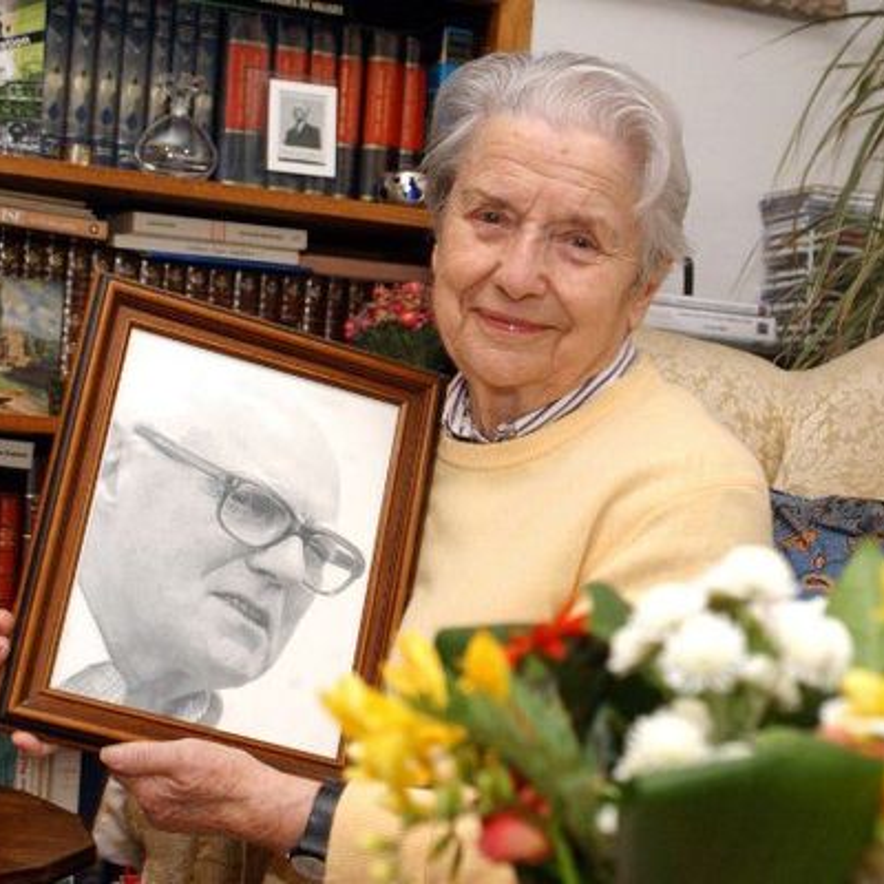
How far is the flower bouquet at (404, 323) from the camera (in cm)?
271.3
